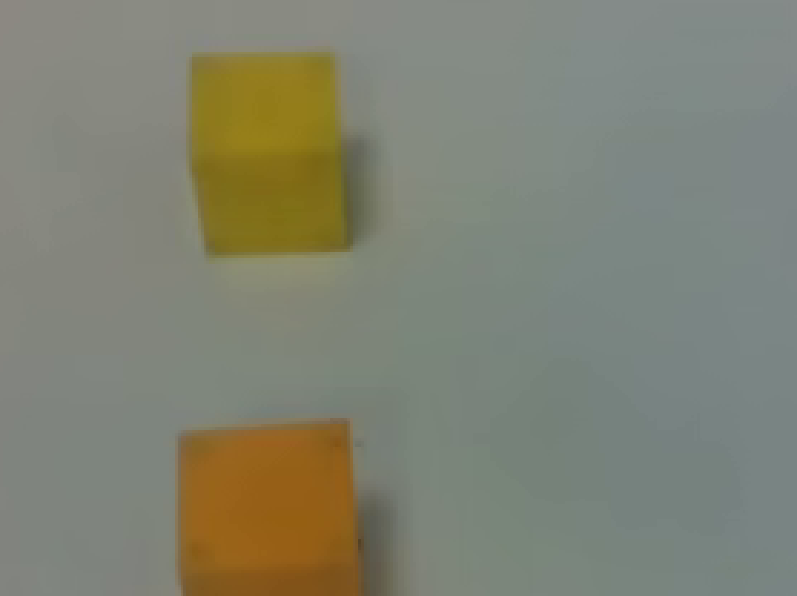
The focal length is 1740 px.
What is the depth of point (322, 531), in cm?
38.4
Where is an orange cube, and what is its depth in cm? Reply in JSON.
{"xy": [268, 537], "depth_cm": 38.3}
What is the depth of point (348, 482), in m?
0.39
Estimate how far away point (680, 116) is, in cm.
54.5
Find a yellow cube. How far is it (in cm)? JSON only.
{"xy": [268, 150], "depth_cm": 46.1}
